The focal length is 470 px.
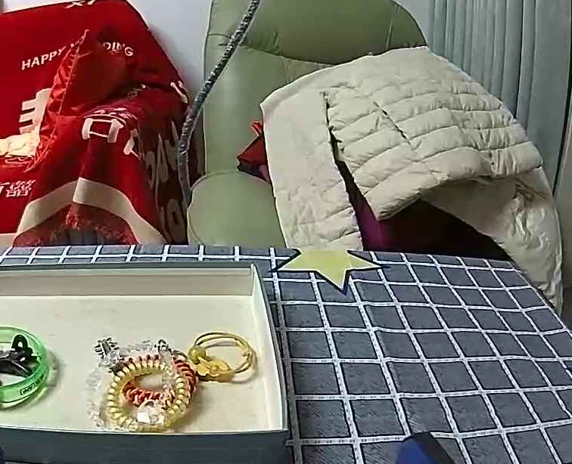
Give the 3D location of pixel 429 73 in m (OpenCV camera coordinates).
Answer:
(0.287, -0.313, 0.847)

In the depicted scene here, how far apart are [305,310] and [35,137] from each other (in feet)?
4.169

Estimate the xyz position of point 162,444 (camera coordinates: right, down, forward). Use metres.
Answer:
(-0.066, 0.117, 0.232)

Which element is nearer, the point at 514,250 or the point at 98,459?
the point at 98,459

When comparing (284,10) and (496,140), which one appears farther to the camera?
(284,10)

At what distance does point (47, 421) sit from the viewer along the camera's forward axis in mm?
260

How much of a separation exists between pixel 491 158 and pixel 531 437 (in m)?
0.567

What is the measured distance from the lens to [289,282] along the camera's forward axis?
1.556 ft

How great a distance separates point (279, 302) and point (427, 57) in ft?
2.464

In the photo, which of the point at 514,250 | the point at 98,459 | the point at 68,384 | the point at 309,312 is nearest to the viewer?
the point at 98,459

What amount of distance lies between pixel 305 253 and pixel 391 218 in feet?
0.847

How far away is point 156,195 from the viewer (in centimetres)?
102.4

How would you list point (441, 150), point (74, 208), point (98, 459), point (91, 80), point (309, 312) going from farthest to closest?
point (91, 80) → point (74, 208) → point (441, 150) → point (309, 312) → point (98, 459)

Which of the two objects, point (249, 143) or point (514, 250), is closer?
point (514, 250)

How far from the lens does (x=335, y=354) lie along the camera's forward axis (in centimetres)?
37.0

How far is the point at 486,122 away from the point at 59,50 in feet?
4.535

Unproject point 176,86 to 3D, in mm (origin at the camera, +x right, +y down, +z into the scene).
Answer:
(-372, -534, 1595)

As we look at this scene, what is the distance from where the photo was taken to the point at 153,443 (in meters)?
0.230

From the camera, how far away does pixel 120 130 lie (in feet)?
3.082

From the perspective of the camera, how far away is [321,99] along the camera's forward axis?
84.8cm

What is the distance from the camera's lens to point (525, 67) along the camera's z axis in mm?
1191

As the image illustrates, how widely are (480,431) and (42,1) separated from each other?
2004mm

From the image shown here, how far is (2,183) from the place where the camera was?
39.94 inches
